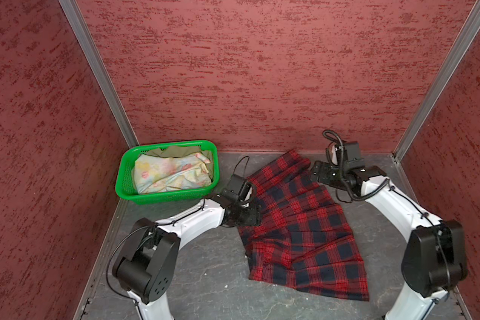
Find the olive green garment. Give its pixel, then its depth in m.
(171, 151), 1.132 m
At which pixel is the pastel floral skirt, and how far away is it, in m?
(183, 170), 1.068 m
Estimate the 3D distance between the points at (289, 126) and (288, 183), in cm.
26.2
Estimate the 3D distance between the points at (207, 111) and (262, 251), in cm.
59.1
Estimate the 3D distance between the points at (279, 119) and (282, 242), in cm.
49.9
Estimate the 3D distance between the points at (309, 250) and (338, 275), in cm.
12.0
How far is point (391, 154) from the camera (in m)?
1.28
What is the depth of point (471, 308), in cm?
86.5
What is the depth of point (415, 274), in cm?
51.8
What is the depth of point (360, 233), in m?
0.99
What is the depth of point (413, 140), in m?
1.19
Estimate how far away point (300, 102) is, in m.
1.06
